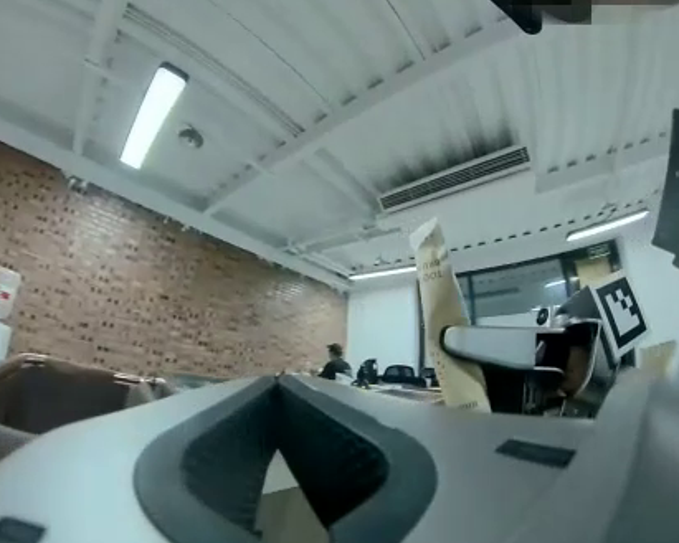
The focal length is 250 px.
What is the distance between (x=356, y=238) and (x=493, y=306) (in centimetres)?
323.0

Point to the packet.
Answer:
(433,316)

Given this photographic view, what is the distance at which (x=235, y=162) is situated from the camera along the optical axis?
2.723 metres

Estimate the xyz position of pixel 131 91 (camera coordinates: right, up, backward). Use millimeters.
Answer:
(-2002, 1828, -1519)

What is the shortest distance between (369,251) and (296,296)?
1.801 meters

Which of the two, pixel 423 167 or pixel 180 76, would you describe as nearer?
pixel 180 76

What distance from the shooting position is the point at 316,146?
7.336 ft

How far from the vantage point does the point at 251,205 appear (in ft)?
11.938

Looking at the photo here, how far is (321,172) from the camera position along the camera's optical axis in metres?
2.925

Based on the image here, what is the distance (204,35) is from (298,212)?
280.5 centimetres

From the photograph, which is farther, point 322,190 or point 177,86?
point 322,190

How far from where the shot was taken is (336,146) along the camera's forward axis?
258.9 cm

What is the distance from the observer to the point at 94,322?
2006 mm

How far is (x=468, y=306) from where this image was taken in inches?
207.78

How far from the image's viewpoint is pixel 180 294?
3.030 m

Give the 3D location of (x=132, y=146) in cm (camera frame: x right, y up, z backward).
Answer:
(-193.1, 120.9, -164.4)

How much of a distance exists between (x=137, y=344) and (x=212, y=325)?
3.758 ft

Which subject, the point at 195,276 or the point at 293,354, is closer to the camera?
the point at 195,276
